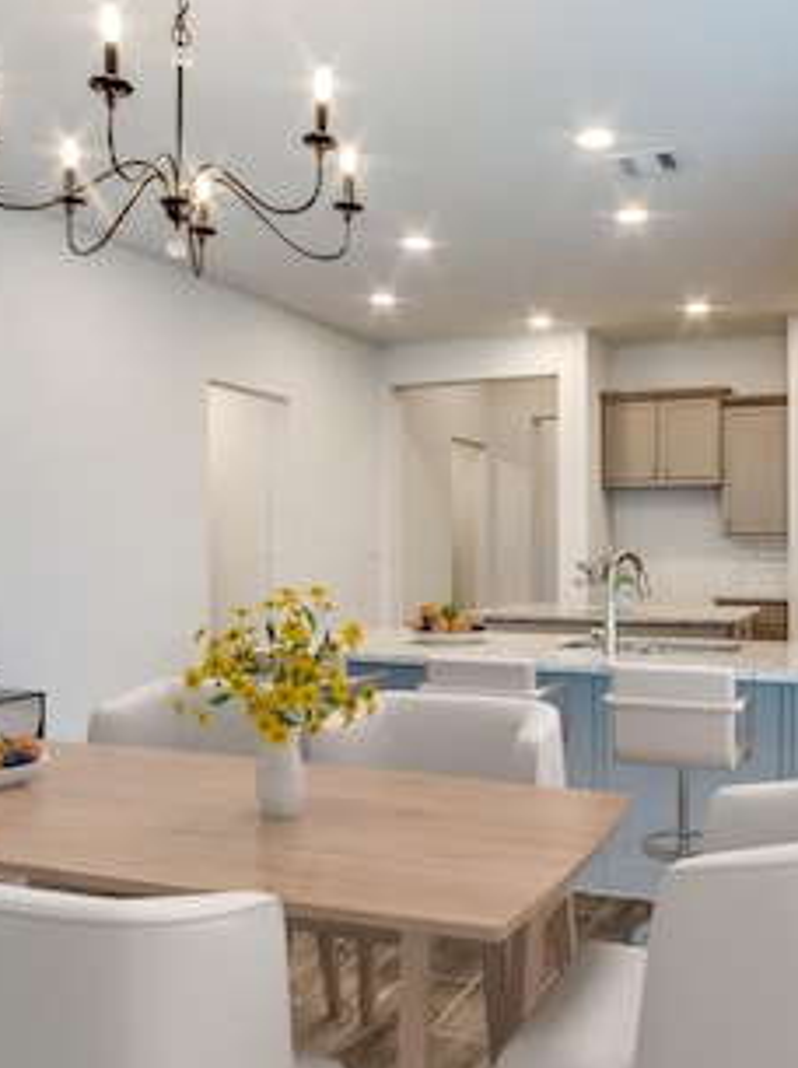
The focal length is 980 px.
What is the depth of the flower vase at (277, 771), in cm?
185.3
